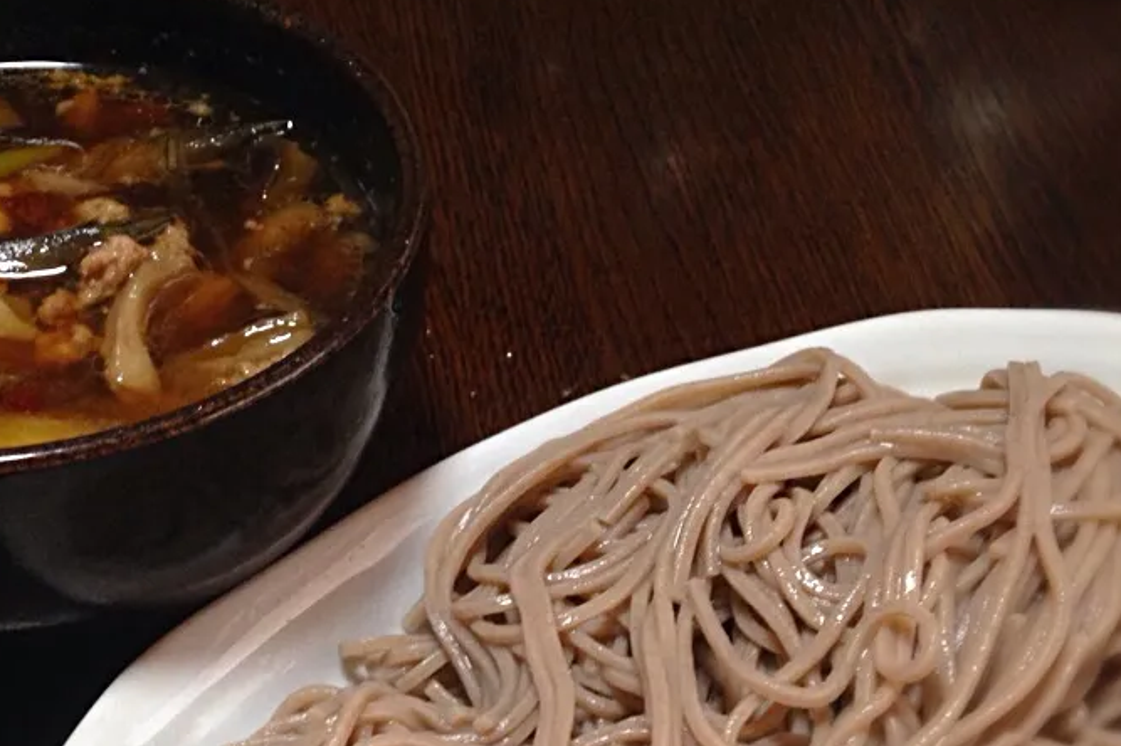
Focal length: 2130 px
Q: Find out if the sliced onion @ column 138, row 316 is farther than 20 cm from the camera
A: Yes.
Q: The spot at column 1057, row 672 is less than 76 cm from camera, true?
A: Yes.
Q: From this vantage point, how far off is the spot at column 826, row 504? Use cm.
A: 33.4
